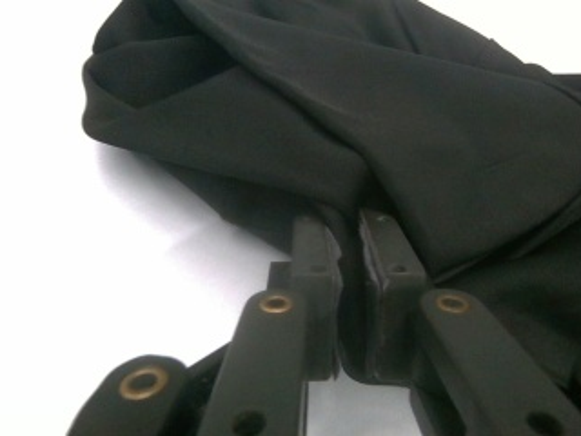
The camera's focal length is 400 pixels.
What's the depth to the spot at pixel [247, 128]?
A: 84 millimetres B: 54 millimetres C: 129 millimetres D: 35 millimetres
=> C
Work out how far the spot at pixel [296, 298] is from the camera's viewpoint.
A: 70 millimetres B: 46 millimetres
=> A
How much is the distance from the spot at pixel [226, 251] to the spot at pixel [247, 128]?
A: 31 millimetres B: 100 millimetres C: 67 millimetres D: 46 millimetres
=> D
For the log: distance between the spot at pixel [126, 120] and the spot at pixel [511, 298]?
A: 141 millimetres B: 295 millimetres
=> A
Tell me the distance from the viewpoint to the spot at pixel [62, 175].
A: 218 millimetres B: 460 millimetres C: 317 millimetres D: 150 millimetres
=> D
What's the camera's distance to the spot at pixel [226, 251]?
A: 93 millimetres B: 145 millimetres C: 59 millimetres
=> B
